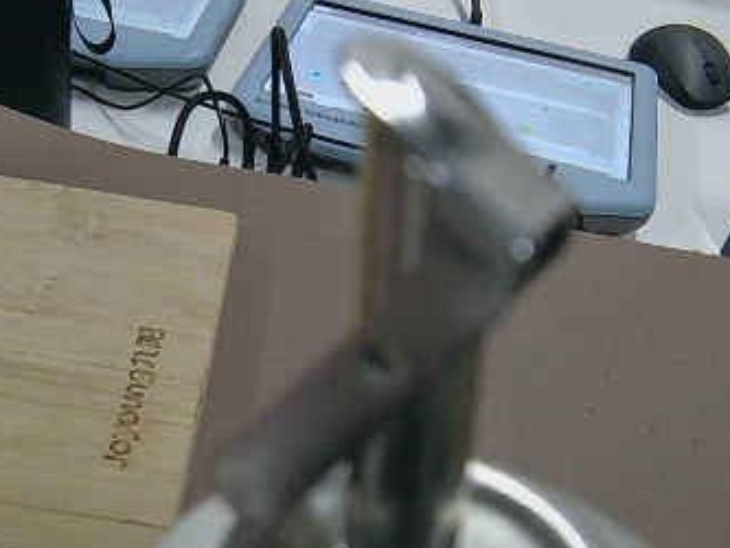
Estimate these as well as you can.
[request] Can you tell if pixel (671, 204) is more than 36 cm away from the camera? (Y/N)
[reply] Y.
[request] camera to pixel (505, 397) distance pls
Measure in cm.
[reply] 41.8 cm.
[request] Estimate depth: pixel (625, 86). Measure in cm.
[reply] 81.3 cm.
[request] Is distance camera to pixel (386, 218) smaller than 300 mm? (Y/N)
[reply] Y.
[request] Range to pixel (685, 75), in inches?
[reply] 34.6 in.
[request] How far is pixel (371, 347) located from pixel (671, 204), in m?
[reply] 0.655 m.
